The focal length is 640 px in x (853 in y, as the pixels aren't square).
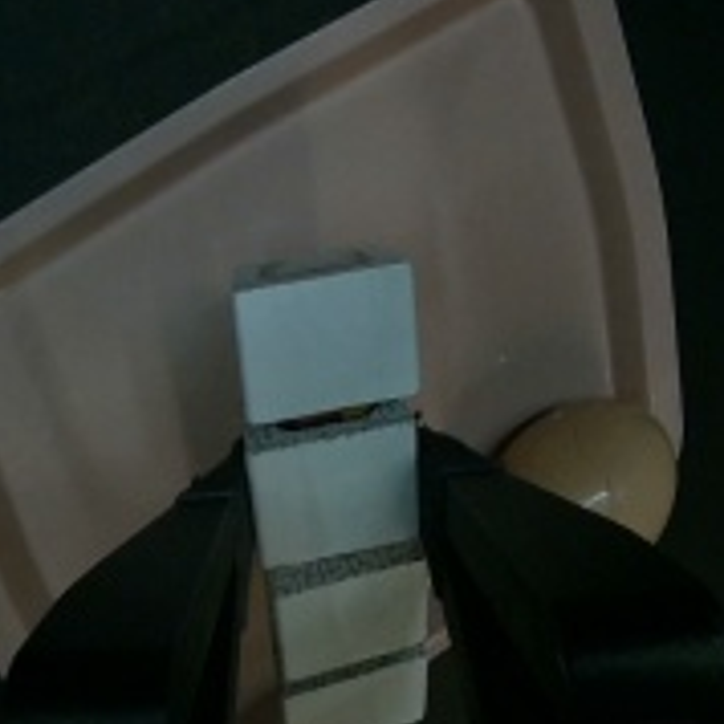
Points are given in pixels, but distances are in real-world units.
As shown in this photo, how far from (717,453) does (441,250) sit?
5.24 inches

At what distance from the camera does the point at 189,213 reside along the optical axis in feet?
0.578

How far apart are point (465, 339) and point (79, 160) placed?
0.121 metres

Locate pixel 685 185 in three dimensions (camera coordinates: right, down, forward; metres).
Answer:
(0.109, -0.045, 0.222)

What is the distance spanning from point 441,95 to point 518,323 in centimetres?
6.0

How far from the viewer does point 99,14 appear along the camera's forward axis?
0.163 m

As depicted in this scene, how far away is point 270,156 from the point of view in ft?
0.588

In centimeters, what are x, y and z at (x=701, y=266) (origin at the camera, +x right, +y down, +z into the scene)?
(11.9, -2.5, 23.1)

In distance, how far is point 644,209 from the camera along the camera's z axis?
20.5cm

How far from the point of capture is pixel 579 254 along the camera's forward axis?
210 mm

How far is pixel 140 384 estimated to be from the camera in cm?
18.2

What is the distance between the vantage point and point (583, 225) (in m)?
0.209

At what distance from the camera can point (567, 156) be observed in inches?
8.00

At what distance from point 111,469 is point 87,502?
0.010m

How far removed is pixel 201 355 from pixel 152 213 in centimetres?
3.3

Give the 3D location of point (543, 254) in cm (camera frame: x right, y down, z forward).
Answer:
(5.7, -2.6, 20.7)

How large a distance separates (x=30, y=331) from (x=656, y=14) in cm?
20.3

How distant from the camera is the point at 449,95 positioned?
18.9 centimetres
